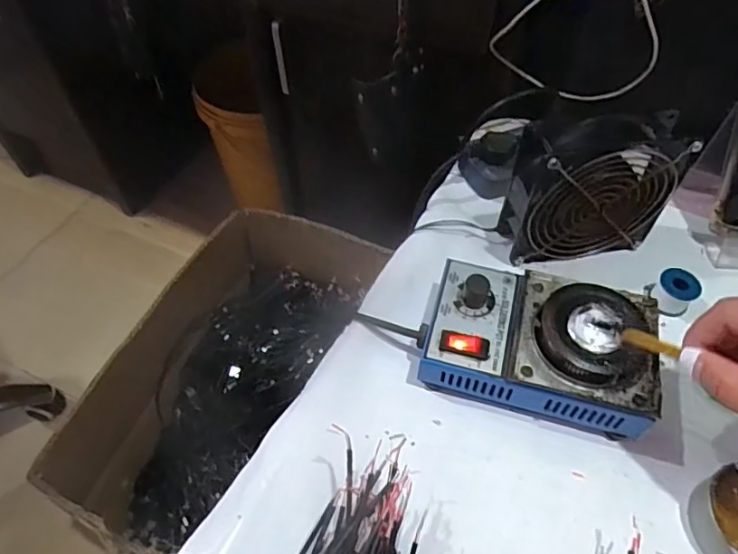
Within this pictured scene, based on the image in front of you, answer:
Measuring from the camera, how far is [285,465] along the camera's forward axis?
352mm

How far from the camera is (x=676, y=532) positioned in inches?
12.93

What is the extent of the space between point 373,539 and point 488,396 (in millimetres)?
127

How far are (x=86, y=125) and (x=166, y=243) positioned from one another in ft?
1.016

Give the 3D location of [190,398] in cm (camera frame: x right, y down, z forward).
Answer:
(-25.3, 17.2, 76.1)

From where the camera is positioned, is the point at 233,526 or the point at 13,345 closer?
the point at 233,526

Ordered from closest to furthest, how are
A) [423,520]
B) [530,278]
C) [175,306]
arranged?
1. [423,520]
2. [530,278]
3. [175,306]

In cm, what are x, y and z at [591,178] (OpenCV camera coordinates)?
(16.3, -7.2, 39.4)

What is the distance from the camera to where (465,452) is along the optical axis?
0.360m

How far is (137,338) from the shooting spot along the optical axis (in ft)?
2.184

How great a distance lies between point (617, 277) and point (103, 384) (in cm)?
56.5

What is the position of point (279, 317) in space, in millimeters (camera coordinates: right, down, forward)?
(-130, 58, 777)

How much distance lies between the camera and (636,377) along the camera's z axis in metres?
0.347

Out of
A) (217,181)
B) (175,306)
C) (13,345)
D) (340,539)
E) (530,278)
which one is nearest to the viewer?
(340,539)

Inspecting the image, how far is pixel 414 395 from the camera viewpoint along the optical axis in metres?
0.386

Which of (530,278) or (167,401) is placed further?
(167,401)

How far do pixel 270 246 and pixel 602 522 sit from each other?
59.5 cm

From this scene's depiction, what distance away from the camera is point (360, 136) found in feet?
2.114

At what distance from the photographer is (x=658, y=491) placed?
1.130 feet

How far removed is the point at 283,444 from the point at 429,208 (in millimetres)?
245

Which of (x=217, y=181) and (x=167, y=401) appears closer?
(x=167, y=401)

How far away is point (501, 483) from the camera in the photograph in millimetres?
347

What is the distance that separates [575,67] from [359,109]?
230 millimetres
